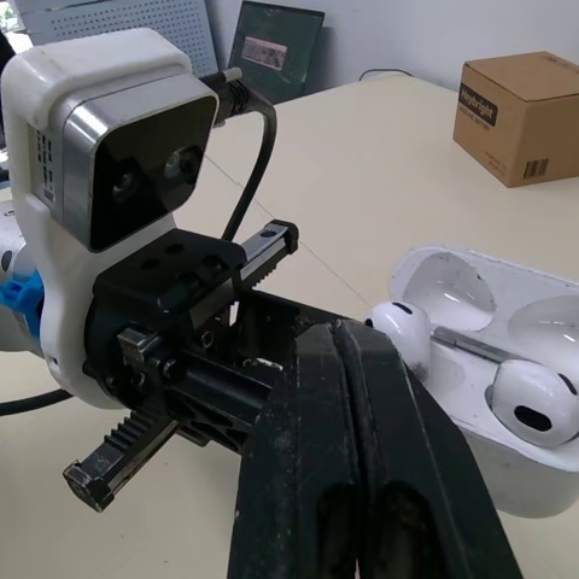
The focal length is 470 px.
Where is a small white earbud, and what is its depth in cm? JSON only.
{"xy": [532, 398], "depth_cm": 9.3}
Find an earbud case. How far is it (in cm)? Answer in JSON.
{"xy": [556, 322], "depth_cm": 11.5}
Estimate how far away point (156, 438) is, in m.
0.132
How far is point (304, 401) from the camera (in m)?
0.067
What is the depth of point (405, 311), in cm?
11.1
